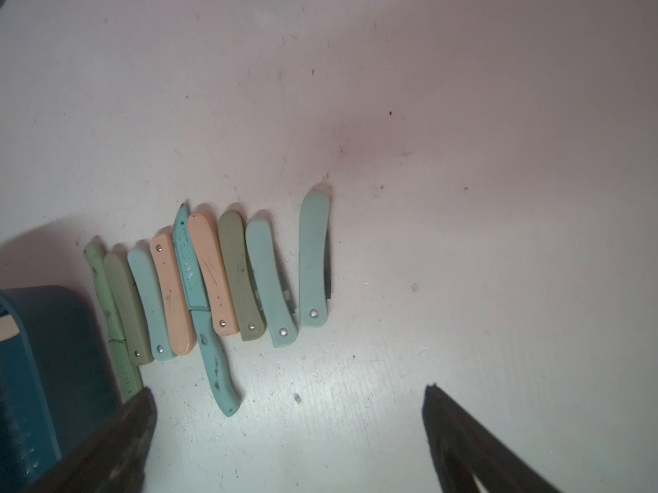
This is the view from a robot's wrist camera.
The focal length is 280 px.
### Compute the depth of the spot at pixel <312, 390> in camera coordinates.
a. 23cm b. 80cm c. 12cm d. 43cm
a

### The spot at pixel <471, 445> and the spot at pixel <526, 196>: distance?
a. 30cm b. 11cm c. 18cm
c

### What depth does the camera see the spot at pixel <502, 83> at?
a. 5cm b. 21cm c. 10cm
b

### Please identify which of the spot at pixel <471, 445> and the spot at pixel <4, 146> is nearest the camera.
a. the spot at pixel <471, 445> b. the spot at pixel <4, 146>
a

